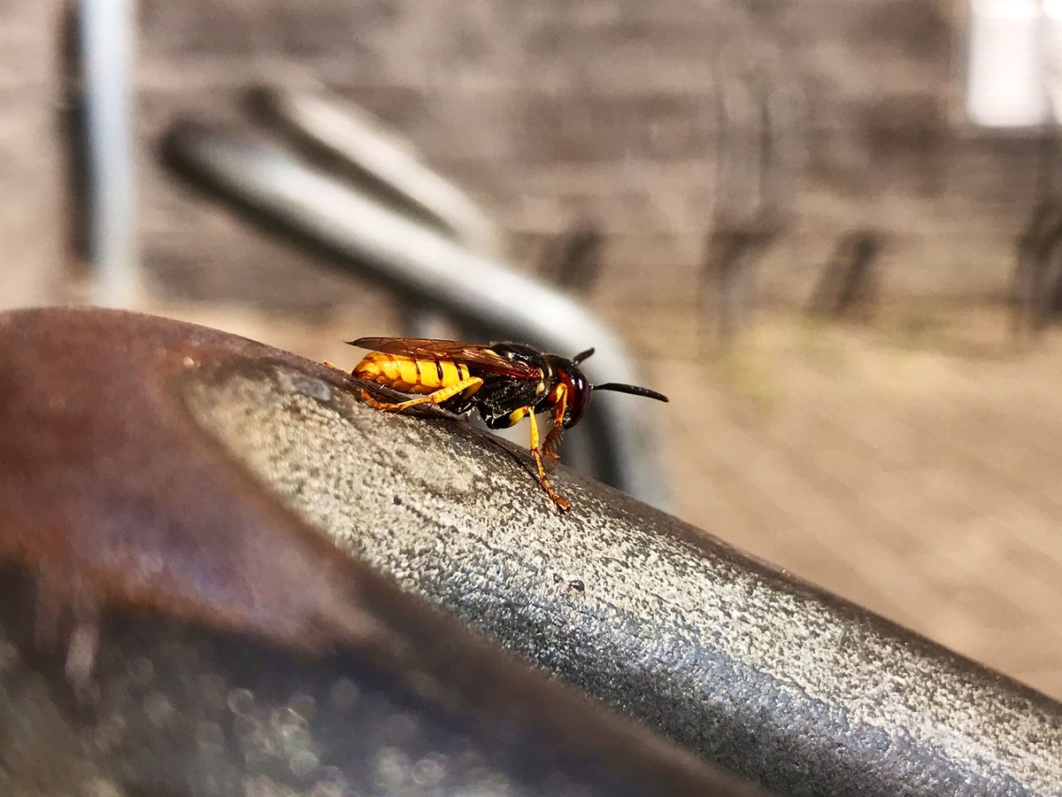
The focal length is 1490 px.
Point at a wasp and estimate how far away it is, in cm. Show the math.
Position in the image: (485, 386)
Edge pixels: (329, 363), (664, 398)
Apparent size = √((664 − 329)² + (398 − 363)²) = 337 px
Real size ≈ 1.8 cm
Distance from the camera = focal length × real size ÷ apparent size = 1490 × 1.8 ÷ 337 = 8.0 cm
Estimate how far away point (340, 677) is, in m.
0.043
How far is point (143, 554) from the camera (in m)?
0.044
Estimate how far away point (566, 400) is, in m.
0.084
